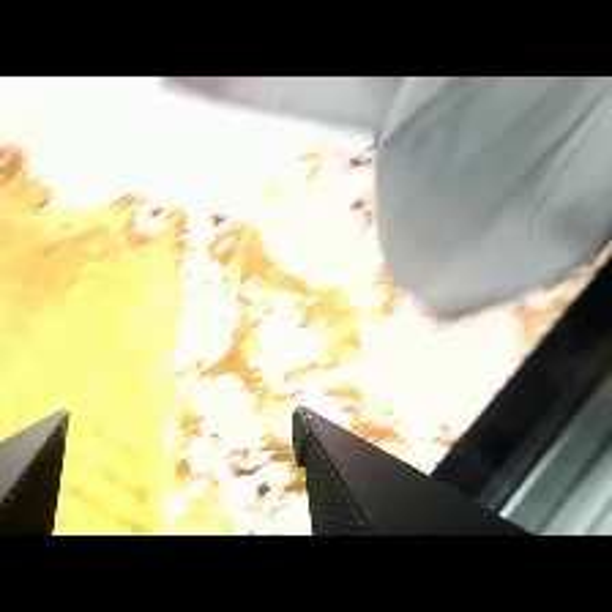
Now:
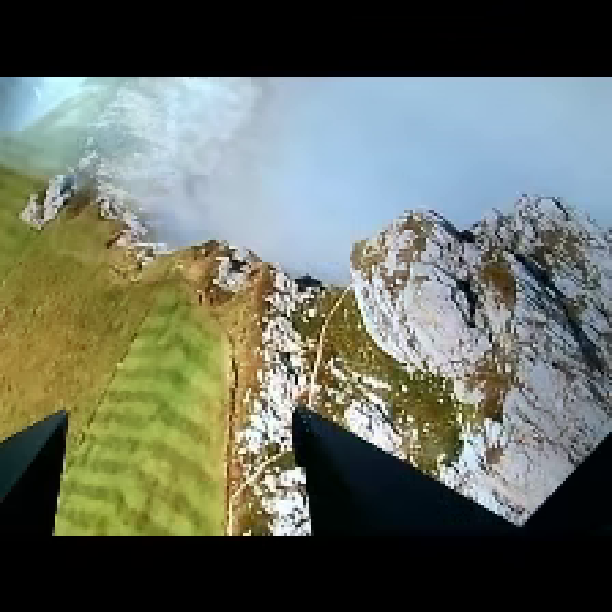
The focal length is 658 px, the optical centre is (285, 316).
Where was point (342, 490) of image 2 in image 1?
on the gripper
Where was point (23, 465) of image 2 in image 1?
on the gripper
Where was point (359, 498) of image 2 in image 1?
on the gripper
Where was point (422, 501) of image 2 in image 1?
on the gripper
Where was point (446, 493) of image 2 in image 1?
on the gripper
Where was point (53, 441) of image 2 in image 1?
on the gripper
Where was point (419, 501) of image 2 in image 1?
on the gripper
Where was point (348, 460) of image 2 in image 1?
on the gripper
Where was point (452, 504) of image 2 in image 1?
on the gripper
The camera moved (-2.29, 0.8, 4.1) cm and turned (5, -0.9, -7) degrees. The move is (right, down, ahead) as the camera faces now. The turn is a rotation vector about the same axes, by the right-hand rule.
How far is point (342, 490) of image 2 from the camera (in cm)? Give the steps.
Match in image 1: it moves with the camera, so can't triangulate
Estimated depth: about 12.9 cm
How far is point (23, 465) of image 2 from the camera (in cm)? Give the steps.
Match in image 1: it moves with the camera, so can't triangulate
Estimated depth: about 12.6 cm
